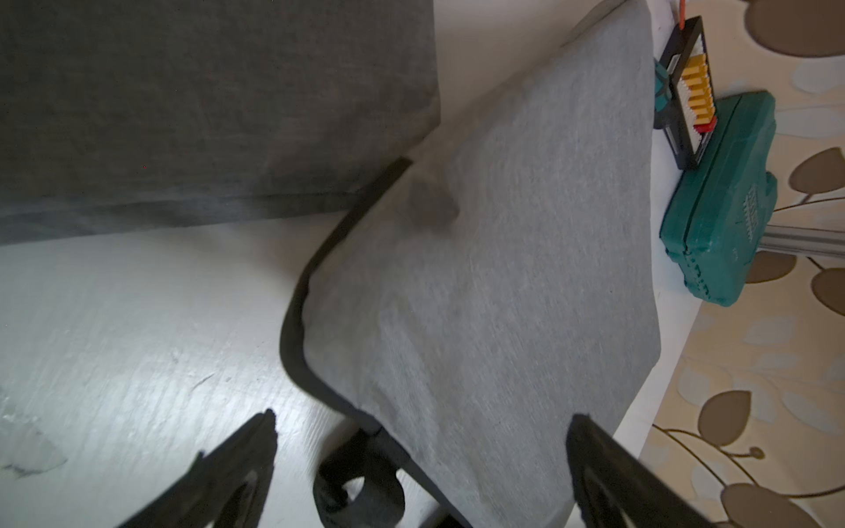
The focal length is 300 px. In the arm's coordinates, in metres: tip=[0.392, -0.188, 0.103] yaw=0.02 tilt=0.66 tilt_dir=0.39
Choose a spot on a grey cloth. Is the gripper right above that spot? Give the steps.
Grey cloth: pixel (180, 112)
Going straight down, the gripper lands at: (361, 362)
Gap right in the image ≈ -0.049 m
Gap up in the image ≈ 0.091 m
Image right, in the arm's axes = (cos(yaw), sin(yaw)) = (cos(0.02), sin(0.02)) = (1.000, 0.020)
Image up, in the arm's axes = (-sin(yaw), cos(yaw)) = (-0.020, 1.000)
Move = gap right * image right + gap up * image up = -0.049 * (1.000, 0.020) + 0.091 * (-0.020, 1.000) = (-0.051, 0.090) m
Target = tip + move = (0.392, -0.188) + (-0.051, 0.090) = (0.341, -0.098) m
Length of the move = sqrt((-0.051)^2 + 0.090^2) = 0.103 m
Lined up (within 0.02 m)? 0.103 >= 0.02, so no
